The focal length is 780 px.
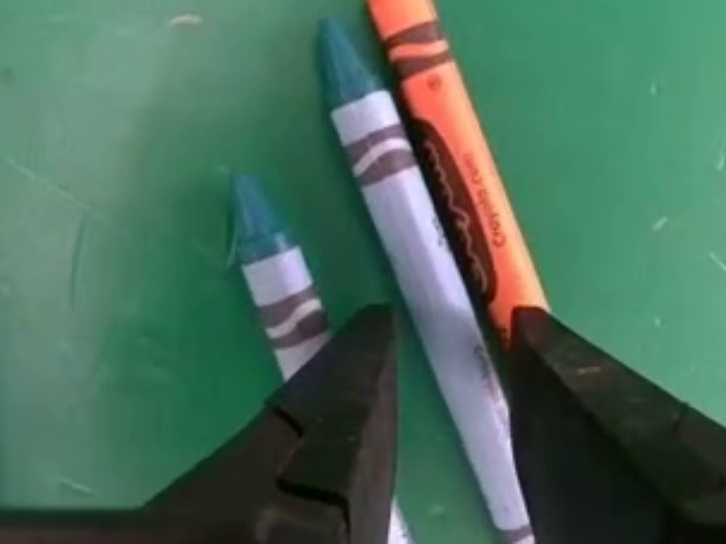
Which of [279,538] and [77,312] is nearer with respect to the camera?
[279,538]

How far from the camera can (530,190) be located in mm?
119

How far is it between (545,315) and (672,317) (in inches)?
1.36

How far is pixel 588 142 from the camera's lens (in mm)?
121

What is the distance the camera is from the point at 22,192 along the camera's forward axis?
0.104 meters

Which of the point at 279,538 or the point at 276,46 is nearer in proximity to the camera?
the point at 279,538

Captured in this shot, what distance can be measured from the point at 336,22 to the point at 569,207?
46mm

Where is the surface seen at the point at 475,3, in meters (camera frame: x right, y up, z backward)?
(0.017, 0.041, -0.115)

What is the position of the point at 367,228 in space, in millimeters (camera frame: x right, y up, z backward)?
(1, 7, -114)

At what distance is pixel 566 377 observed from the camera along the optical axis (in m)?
0.083

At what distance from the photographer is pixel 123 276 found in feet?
0.353

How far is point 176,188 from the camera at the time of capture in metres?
0.108

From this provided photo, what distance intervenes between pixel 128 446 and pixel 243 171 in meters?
0.041

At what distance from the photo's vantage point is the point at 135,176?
10.7cm

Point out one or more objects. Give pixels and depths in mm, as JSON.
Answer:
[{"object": "light blue crayon", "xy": [410, 224], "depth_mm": 108}, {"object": "orange crayon", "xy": [446, 152], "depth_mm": 109}]

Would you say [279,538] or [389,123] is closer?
[279,538]

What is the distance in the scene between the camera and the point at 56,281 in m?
0.106

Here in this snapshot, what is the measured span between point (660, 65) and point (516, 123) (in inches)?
1.07
